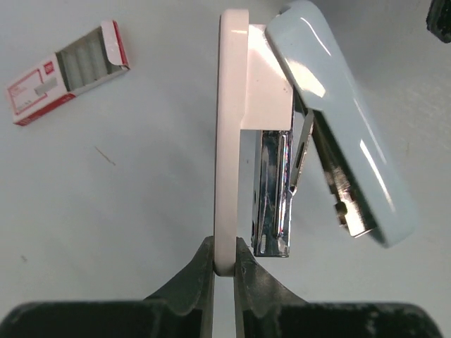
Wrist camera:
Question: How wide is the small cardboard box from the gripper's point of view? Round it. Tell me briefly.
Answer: The small cardboard box: about 4 cm.

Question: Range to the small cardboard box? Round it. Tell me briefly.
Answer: Its depth is about 23 cm.

